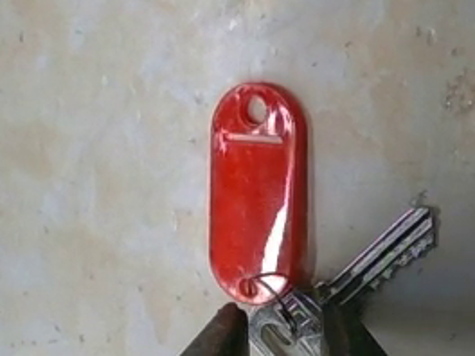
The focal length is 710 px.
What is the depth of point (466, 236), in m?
0.138
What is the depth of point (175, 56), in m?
0.159
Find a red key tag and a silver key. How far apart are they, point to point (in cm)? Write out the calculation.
Red key tag: at (259, 178), depth ≈ 15.1 cm
Silver key: at (288, 324), depth ≈ 15.8 cm
Gap in the image plane ≈ 3.3 cm
Depth gap = 15.8 − 15.1 = 0.7 cm
Distance = √(gap in the image plane² + depth gap²) = √(3.3² + 0.7²) = 3.4 cm
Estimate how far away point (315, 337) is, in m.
0.157
